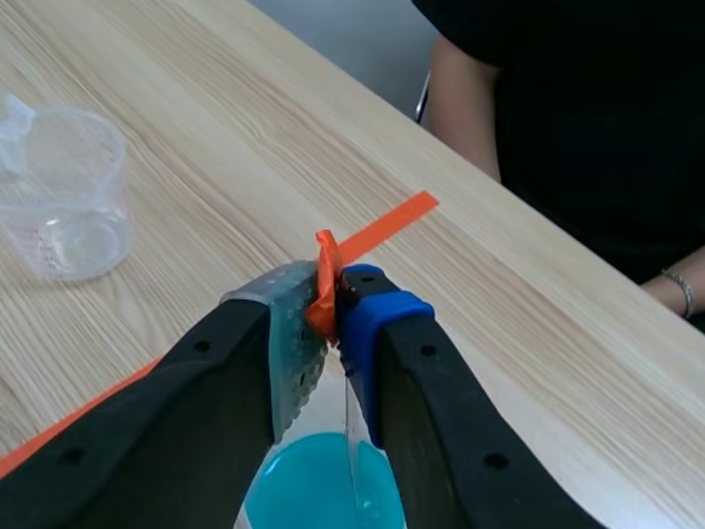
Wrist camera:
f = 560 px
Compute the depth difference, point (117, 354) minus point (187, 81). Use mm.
-180 millimetres
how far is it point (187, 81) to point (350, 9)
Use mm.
421 millimetres
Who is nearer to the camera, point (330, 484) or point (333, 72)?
point (330, 484)
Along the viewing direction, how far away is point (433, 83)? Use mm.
705 millimetres
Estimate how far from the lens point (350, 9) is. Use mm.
870 millimetres
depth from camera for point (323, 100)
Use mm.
551 millimetres
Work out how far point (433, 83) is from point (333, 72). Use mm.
176 millimetres
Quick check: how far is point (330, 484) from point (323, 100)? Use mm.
371 millimetres
